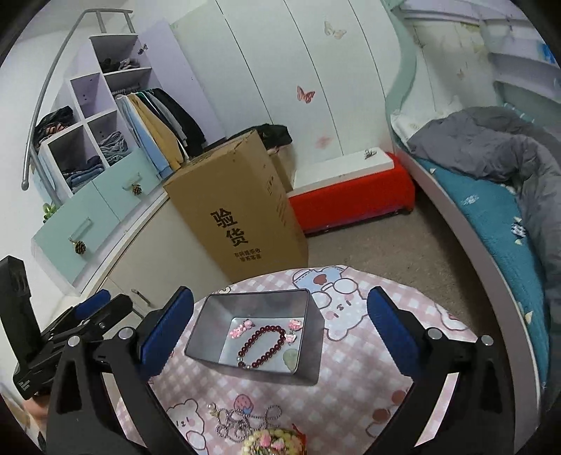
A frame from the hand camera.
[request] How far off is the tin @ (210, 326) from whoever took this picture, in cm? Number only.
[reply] 26.2
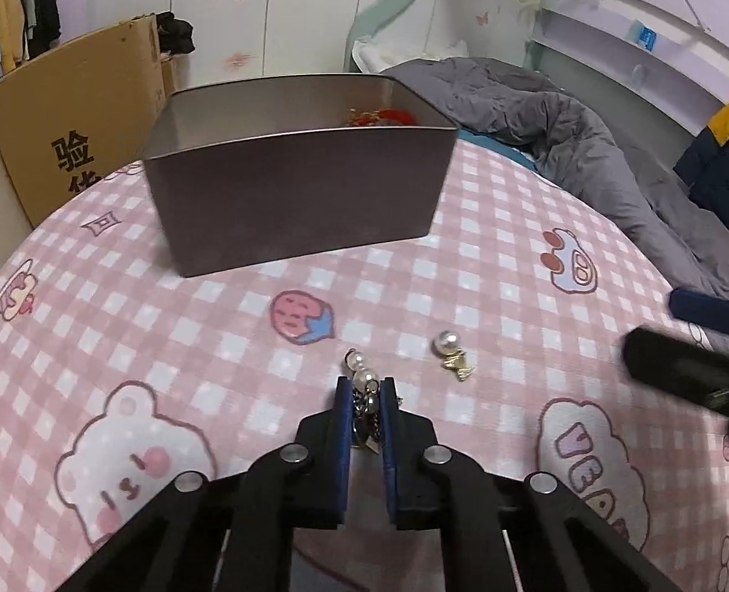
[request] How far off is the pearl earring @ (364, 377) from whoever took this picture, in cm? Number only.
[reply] 12.9
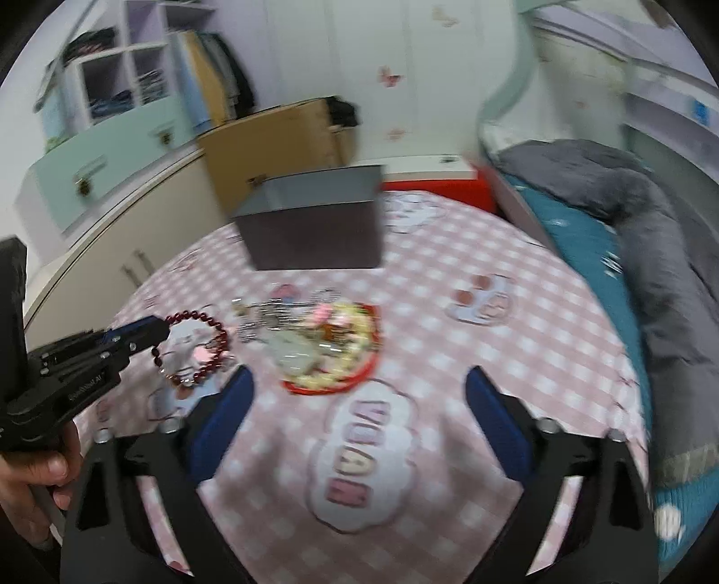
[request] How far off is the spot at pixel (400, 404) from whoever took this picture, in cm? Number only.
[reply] 16.0
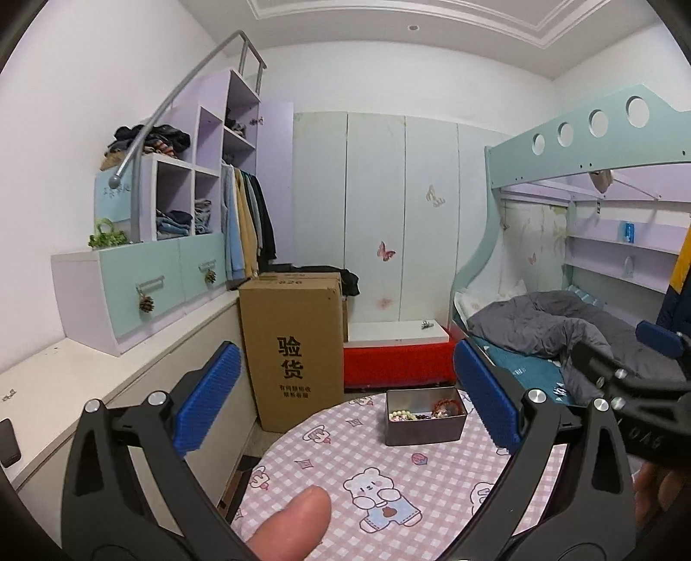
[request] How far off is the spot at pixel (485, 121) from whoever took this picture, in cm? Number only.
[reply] 162.1
